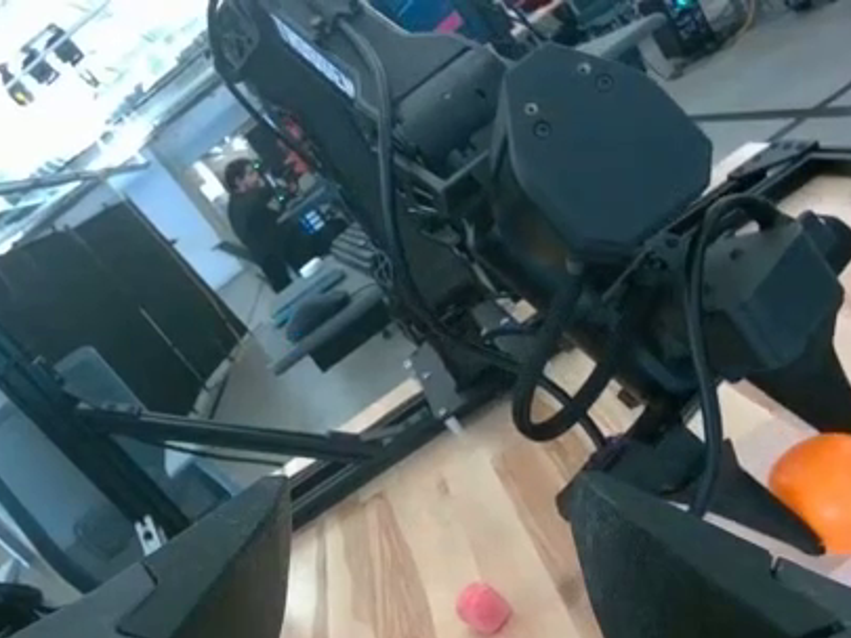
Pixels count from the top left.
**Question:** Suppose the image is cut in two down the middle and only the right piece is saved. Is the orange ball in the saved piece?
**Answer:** yes

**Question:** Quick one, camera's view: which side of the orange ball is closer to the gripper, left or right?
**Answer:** left

